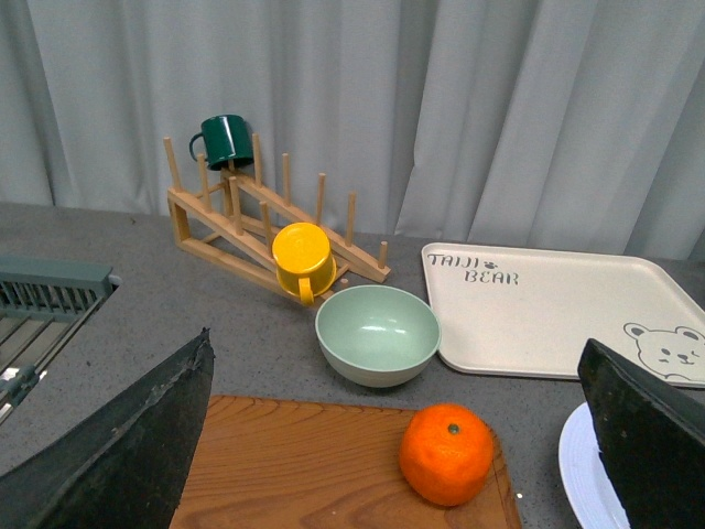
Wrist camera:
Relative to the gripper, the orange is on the right.
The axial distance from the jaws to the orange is 137 mm.
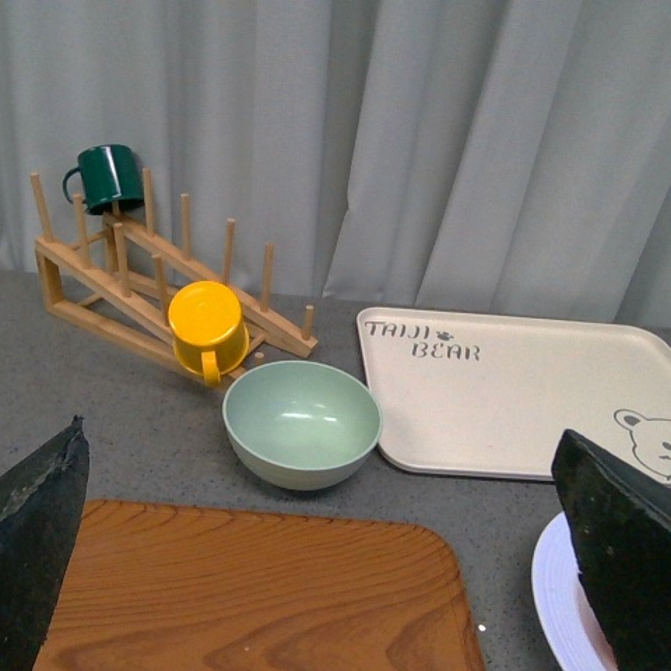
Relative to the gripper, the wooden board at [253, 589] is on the left.
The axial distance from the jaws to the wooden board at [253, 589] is 170 mm.
